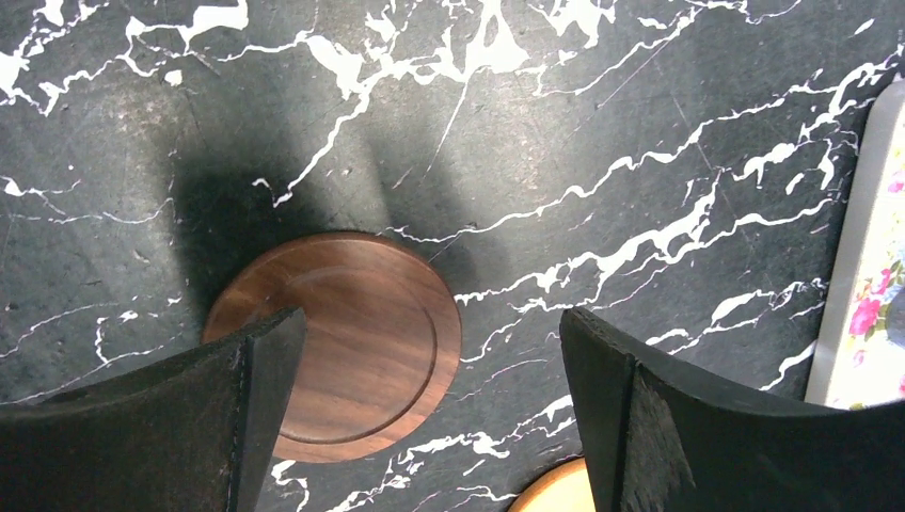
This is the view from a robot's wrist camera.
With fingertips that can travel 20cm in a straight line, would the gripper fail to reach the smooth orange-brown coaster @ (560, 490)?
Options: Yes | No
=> No
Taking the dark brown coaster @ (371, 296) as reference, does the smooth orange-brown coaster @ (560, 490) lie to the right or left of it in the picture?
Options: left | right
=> right
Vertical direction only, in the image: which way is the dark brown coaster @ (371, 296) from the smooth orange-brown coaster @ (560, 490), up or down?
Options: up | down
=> up
